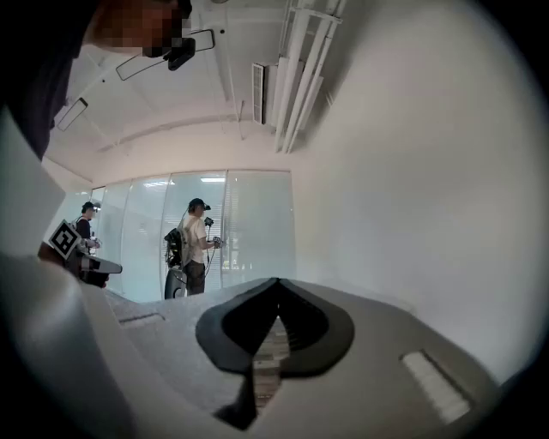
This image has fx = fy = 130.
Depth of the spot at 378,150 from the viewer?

Looks like 61 centimetres.

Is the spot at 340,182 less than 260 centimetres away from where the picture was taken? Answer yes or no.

Yes

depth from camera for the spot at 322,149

Close to 138 centimetres.

